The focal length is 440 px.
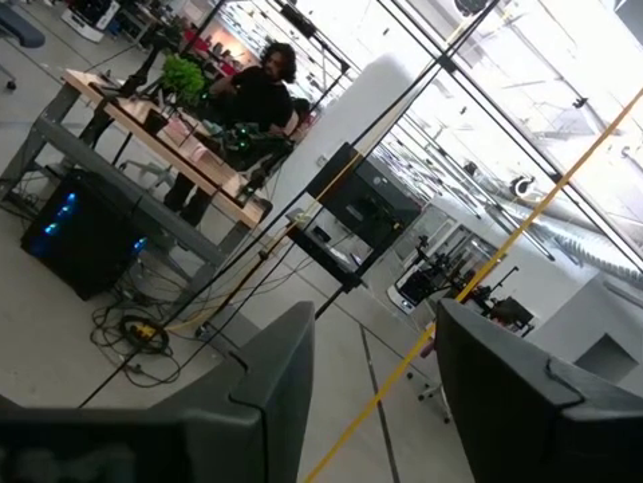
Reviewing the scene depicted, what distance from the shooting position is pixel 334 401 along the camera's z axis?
3.105 meters

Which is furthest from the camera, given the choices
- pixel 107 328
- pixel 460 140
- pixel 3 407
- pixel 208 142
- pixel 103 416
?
pixel 460 140

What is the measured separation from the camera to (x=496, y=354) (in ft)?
0.239

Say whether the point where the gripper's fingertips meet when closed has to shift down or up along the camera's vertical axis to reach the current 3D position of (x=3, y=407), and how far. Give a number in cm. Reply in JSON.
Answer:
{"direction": "down", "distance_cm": 54.6}

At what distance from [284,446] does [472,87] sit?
10.581 ft

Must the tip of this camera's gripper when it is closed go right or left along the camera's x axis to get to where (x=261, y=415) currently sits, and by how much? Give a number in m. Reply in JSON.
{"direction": "left", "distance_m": 0.021}

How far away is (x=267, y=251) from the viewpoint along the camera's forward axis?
2608 millimetres

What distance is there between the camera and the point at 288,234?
2467 mm

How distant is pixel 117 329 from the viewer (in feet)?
7.111

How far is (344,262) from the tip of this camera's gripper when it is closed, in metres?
2.324

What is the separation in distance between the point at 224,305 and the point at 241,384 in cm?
276.5

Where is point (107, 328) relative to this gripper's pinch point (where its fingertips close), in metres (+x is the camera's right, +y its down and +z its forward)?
(-1.062, 0.406, 2.020)

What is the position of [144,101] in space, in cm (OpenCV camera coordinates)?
(-102.0, -80.5, 250.2)

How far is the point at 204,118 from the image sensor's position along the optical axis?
8.443ft

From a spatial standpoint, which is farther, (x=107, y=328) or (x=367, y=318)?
(x=367, y=318)

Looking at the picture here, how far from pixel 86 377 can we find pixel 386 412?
248.6cm

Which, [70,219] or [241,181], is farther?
[241,181]

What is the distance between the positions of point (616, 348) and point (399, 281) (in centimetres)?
227.7

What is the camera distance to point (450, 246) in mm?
4623

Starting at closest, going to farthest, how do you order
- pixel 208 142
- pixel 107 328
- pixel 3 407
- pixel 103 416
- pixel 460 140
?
pixel 103 416
pixel 3 407
pixel 107 328
pixel 208 142
pixel 460 140

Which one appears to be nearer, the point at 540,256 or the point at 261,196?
the point at 261,196

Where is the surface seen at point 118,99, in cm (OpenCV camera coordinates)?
(-104.7, -73.0, 224.6)

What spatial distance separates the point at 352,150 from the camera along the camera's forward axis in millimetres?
2331

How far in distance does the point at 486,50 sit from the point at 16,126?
363.2 cm

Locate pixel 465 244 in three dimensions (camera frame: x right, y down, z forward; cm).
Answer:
(154.9, 3.7, 459.2)

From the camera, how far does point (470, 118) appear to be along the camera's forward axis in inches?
170.27

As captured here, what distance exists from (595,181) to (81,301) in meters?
3.930
